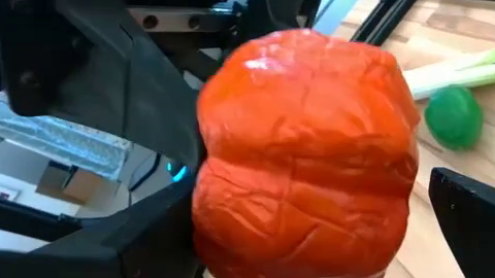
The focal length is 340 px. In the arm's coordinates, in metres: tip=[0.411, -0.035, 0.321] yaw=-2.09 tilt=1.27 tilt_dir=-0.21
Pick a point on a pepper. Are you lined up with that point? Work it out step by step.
Pepper: pixel (303, 158)
Spot straight below the gripper: (327, 180)
Gap right in the picture ~ 0.020 m, after correcting for the viewing angle (in raw pixels, the point is left of the landing spot)
Gap up in the picture ~ -0.022 m, after correcting for the viewing angle (in raw pixels, the point is above the landing spot)
Picture right, in the arm's axes = (cos(yaw), sin(yaw)) = (cos(-2.09), sin(-2.09)) = (-0.496, -0.868)
Picture up, in the arm's axes = (-sin(yaw), cos(yaw)) = (0.868, -0.496)
Move = gap right * picture right + gap up * picture up = 0.020 * (-0.496, -0.868) + (-0.022) * (0.868, -0.496) = (-0.029, -0.006) m
Target = tip + move = (0.411, -0.035) + (-0.029, -0.006) = (0.382, -0.041) m
Length of the move = sqrt((-0.029)**2 + (-0.006)**2) = 0.030 m
Lined up (within 0.02 m)? 0.030 >= 0.02, so no
